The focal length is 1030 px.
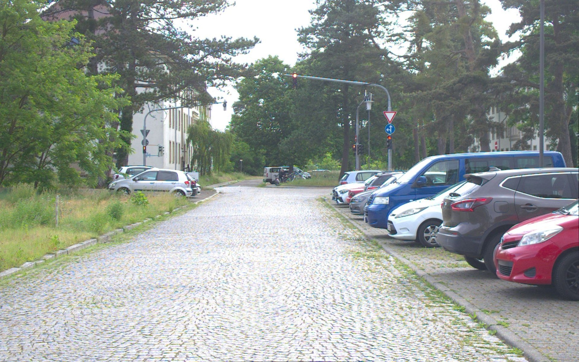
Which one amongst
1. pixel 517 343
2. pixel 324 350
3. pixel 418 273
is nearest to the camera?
pixel 324 350

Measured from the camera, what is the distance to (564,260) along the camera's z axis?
1212 centimetres

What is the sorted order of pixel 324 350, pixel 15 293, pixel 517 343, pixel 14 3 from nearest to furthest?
pixel 324 350, pixel 517 343, pixel 15 293, pixel 14 3

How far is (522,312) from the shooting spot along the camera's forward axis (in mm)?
11610

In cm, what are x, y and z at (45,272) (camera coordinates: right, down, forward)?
(-372, 146, 1590)

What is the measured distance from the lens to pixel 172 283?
1370 centimetres

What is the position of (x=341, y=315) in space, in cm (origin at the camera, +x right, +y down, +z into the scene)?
(57, 145, 1089)

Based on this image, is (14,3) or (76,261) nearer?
(76,261)

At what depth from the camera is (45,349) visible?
29.2 ft

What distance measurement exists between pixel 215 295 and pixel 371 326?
2.83 metres

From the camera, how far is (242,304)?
11803 mm

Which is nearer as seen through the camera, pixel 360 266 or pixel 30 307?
pixel 30 307

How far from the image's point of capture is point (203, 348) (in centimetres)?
882

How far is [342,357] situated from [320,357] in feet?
0.57

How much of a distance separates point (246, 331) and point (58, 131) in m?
34.8

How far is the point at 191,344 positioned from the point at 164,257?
30.3 ft

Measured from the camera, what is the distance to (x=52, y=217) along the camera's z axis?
23.7m

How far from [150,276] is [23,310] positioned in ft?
11.6

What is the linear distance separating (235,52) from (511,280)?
58.2 m

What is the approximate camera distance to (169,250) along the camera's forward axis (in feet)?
64.6

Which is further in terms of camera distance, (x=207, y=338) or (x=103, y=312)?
(x=103, y=312)

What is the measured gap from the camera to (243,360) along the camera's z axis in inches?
326

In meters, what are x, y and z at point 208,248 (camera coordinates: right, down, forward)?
(-1.53, 1.37, 20.11)
